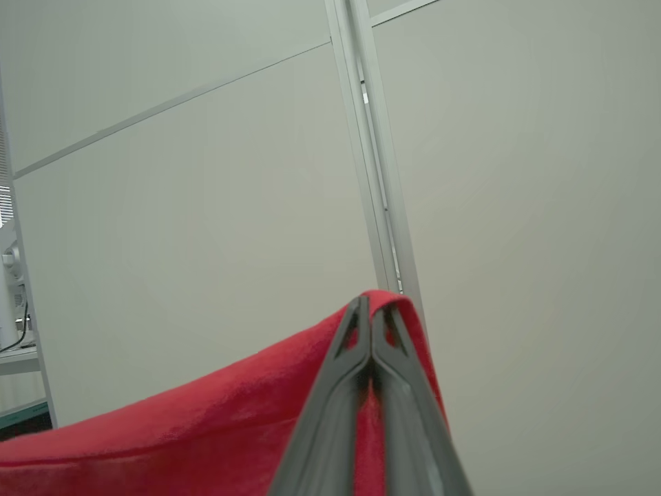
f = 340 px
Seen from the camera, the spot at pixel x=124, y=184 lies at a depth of 87.4 cm.
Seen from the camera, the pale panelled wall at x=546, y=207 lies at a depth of 50.5 cm.
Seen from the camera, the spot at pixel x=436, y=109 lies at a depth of 58.3 cm.
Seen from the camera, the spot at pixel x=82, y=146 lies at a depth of 94.5 cm.
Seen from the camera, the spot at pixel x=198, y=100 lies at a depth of 78.3 cm.
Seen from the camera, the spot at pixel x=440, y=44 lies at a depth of 58.2 cm.
